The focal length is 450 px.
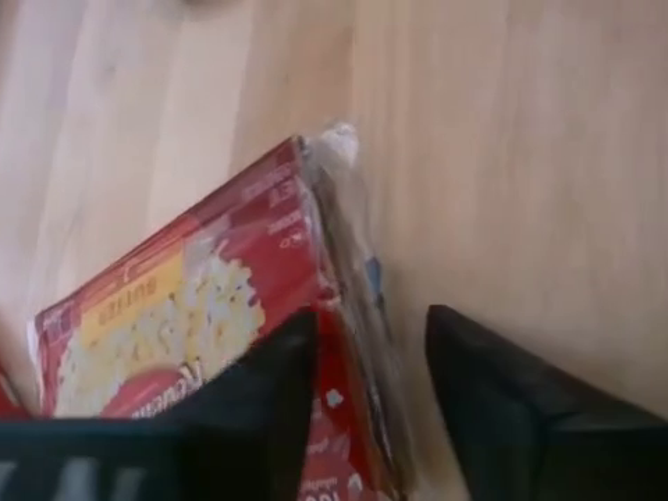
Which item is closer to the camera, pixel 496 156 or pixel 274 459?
pixel 274 459

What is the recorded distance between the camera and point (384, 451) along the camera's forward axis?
0.314 feet

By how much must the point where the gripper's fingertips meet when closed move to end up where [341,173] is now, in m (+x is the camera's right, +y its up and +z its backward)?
(-0.009, 0.042, -0.017)

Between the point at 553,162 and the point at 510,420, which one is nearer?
the point at 510,420

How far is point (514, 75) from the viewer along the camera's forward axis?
0.104 meters

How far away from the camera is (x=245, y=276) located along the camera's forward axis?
0.120 metres

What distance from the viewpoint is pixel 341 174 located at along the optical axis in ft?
0.416

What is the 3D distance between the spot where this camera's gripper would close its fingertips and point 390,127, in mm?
55

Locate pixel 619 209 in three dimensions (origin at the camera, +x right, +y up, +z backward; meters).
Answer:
(0.056, 0.008, -0.087)

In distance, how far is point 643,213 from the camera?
0.279 ft

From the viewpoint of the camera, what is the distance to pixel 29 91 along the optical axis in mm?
271

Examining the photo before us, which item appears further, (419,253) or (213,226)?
(213,226)

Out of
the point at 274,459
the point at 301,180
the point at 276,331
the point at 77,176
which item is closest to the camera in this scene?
the point at 274,459

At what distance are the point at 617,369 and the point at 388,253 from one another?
0.179 feet

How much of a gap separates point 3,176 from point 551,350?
12.30 inches

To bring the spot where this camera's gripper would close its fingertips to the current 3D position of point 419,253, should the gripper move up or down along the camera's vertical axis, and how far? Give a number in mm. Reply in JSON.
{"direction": "up", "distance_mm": 19}

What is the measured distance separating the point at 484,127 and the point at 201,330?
0.301ft

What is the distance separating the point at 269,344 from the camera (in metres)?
0.084

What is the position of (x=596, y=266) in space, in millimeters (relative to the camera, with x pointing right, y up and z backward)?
(52, -3, -88)

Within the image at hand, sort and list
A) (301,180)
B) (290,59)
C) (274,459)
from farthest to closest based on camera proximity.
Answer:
(290,59) > (301,180) > (274,459)

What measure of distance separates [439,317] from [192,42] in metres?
0.150

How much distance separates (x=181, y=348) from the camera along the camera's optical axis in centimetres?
13.0

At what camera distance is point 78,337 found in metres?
0.169

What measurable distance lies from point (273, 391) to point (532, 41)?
0.313 ft

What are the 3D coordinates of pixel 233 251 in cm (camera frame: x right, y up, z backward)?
(-2.8, 0.0, -12.5)

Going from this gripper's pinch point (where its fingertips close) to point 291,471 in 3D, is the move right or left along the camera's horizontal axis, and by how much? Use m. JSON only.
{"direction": "left", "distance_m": 0.018}

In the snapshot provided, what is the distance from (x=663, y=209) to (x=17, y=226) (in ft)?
0.948
